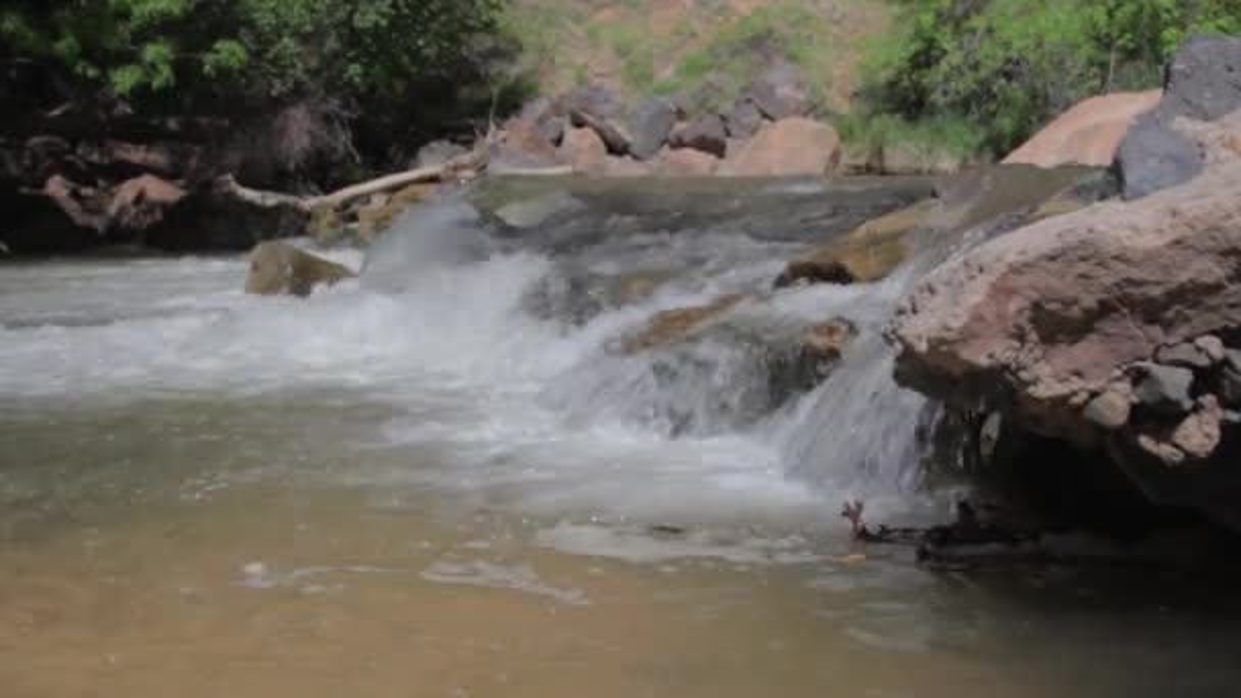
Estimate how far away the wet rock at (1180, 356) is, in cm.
339.8
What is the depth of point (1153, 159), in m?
4.355
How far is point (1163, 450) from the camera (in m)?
3.432
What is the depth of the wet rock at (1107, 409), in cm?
348.8
